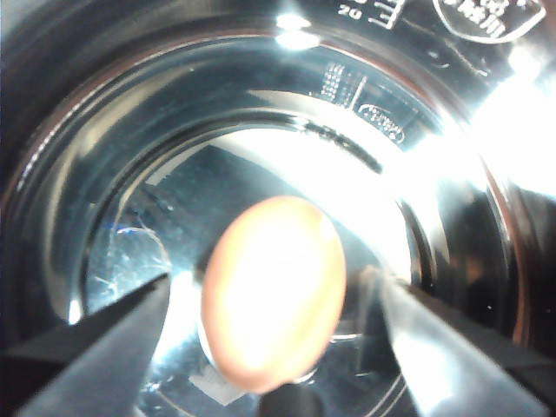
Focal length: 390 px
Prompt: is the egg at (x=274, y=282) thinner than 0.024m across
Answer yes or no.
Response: no

